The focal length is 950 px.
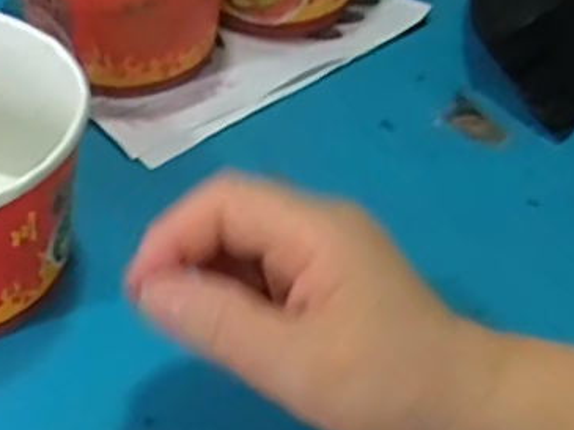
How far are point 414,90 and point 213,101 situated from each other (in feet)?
0.372

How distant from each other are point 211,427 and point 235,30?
0.248 metres

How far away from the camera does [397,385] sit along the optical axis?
0.974ft

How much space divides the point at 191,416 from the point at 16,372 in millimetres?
72

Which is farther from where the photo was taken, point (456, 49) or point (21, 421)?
point (456, 49)

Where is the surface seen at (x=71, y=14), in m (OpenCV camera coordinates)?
(-0.100, -0.093, 0.439)

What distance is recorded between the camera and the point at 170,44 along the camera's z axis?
0.462 meters

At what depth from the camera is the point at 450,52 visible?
0.530 meters

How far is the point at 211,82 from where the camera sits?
1.614ft

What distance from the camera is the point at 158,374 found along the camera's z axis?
0.359 metres

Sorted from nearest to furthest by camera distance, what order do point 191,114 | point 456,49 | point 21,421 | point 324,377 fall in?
1. point 324,377
2. point 21,421
3. point 191,114
4. point 456,49

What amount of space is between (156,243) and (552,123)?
27.1 cm

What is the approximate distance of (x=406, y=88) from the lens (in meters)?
0.521

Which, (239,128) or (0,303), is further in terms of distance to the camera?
(239,128)

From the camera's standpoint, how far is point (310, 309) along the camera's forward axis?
0.962ft

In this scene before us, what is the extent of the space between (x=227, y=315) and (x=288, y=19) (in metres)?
0.266

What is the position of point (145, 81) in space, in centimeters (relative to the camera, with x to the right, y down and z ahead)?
(-7.1, -6.7, 47.3)

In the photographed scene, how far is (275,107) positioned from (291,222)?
21.3 cm

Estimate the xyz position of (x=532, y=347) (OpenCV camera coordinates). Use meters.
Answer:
(0.082, 0.044, 0.325)

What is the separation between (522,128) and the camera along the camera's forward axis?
50.0 cm

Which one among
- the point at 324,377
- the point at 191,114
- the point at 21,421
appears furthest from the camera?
the point at 191,114

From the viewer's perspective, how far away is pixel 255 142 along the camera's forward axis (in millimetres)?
478
